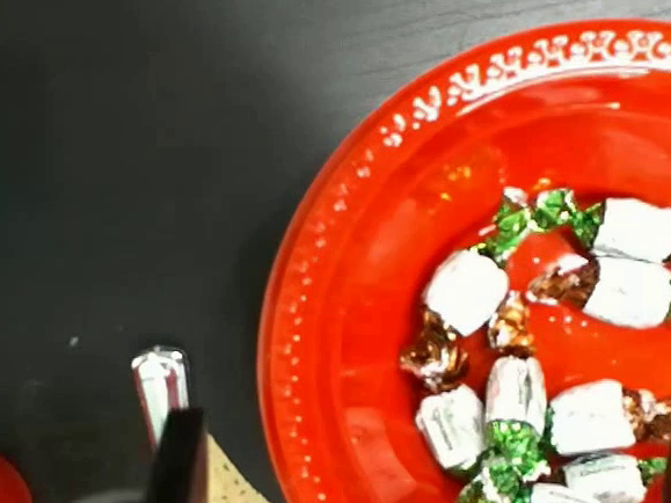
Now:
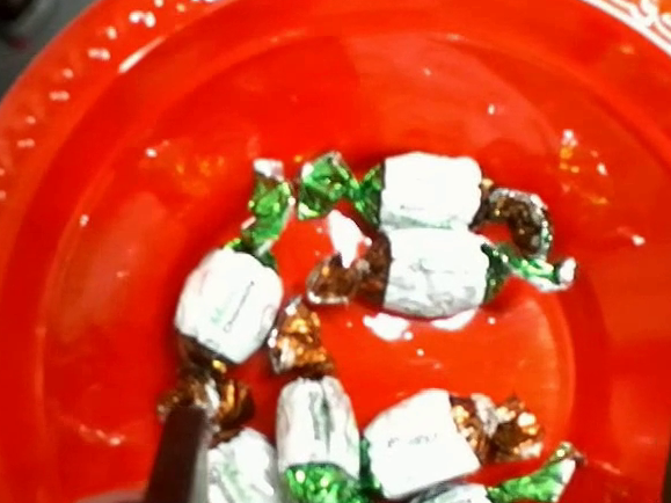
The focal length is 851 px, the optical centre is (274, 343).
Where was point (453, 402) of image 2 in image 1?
[624, 393]
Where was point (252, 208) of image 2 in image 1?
[495, 221]
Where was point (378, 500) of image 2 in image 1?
[551, 453]
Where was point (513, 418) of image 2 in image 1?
[669, 413]
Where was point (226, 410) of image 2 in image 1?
[449, 368]
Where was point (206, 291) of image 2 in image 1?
[450, 282]
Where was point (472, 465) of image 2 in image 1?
[629, 441]
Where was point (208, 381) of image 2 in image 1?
[443, 346]
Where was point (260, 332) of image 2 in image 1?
[485, 315]
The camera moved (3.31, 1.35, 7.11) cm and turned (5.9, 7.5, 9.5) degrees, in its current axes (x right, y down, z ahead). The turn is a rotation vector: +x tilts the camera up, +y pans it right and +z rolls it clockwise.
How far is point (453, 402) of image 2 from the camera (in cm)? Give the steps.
Same point in image 1: (624, 393)
Lens distortion: small
Without the rotation = (624, 393) rotated by (-5.9, -7.5, -9.5) degrees = (513, 430)
Shift in x = 513 − 453 = 60 px
Pixels from centre = 513 − 274 = 239 px
Depth = (focal length × move right − pixels from centre × move ahead) ÷ shift = (851 × 3.31 − 239 × 7.11) ÷ 60 = (2816.81 − 1699.29) ÷ 60 = 1117.52 ÷ 60 = 18.6 cm
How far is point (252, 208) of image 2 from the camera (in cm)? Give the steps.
Same point in image 1: (495, 221)
Lens distortion: small
Without the rotation = (495, 221) rotated by (-5.9, -7.5, -9.5) degrees = (363, 286)
Shift in x = 363 − 252 = 111 px
Pixels from centre = 363 − 274 = 89 px
Depth = (focal length × move right − pixels from centre × move ahead) ÷ shift = (851 × 3.31 − 89 × 7.11) ÷ 111 = (2816.81 − 632.79) ÷ 111 = 2184.02 ÷ 111 = 19.7 cm
